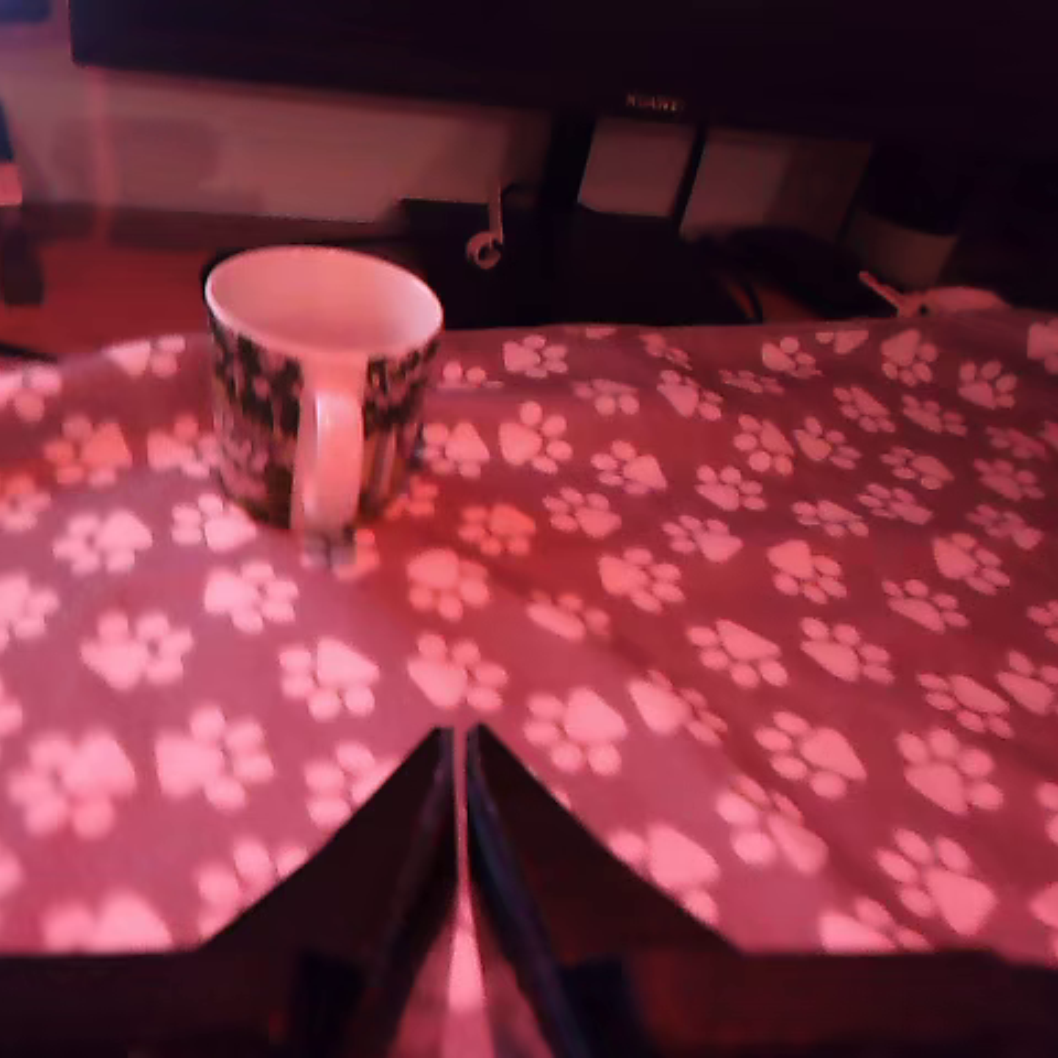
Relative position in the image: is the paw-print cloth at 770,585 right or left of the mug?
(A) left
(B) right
(B)
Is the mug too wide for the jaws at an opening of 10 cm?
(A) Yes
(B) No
(B)
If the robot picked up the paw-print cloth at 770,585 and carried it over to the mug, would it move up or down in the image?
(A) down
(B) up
(B)
